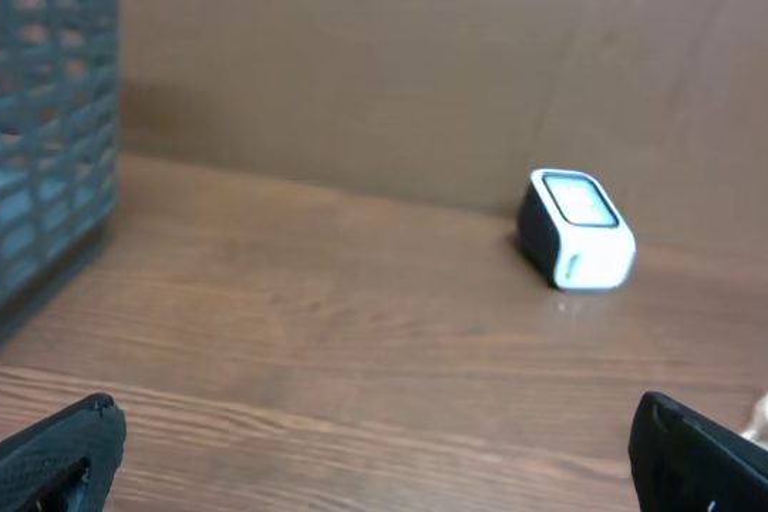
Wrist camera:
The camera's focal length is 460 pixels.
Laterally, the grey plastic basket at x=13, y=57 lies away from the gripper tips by 195mm to the left.
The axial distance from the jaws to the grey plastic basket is 202mm.
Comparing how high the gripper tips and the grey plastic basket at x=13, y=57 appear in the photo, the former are lower.
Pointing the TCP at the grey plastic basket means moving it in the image up.
